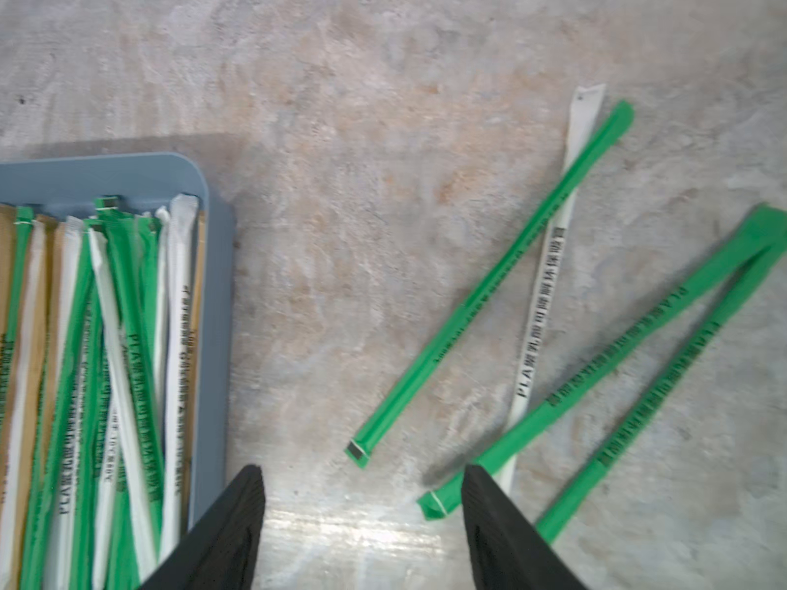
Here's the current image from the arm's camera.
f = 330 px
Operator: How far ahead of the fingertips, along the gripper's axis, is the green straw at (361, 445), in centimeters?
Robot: 7.2
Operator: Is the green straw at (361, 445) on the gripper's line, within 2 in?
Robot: no
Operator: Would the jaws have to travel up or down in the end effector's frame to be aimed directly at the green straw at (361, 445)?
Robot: down
